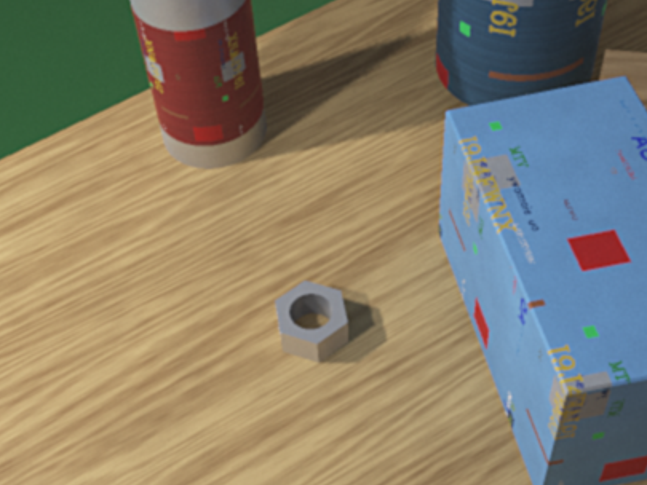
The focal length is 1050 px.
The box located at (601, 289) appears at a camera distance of 0.331 m.
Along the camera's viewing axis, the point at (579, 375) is 0.313 m out.
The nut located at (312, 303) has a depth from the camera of 0.411 m.
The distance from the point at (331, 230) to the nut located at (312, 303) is 0.043 m.
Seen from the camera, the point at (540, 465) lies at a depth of 0.353 m.
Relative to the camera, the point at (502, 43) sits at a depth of 0.439 m.
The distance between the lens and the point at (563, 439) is 0.332 m.
